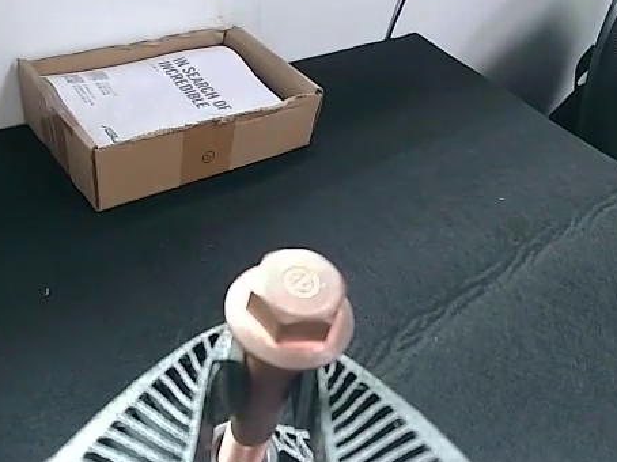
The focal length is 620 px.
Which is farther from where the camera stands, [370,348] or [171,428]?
[370,348]

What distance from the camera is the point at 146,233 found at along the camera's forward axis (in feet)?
1.332

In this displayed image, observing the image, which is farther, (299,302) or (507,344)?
(507,344)

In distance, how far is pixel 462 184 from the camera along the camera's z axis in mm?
512

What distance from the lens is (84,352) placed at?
0.334 metres

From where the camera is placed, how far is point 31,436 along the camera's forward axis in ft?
0.971

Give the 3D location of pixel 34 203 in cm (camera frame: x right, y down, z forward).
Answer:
(-18.0, -1.8, 41.1)

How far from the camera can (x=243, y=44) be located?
554 mm

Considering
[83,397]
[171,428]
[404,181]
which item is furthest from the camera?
[404,181]

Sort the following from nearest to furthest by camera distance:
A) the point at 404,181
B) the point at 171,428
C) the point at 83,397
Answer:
the point at 171,428, the point at 83,397, the point at 404,181

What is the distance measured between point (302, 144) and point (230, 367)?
1.324 ft

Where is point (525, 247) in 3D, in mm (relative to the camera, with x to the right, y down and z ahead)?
(164, 13, 465)

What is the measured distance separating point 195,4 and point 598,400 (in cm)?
44.1

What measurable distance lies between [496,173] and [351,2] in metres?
0.262

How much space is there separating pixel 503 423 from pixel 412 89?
365 millimetres

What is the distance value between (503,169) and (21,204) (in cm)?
38.4

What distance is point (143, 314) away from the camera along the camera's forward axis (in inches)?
14.11

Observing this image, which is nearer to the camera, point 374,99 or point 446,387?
point 446,387

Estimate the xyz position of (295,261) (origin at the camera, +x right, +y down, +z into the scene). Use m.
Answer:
(-0.002, 0.006, 0.113)

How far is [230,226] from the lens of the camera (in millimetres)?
425

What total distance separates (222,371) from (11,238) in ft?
1.038

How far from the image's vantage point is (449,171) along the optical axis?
20.54 inches

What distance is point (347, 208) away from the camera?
18.11 inches
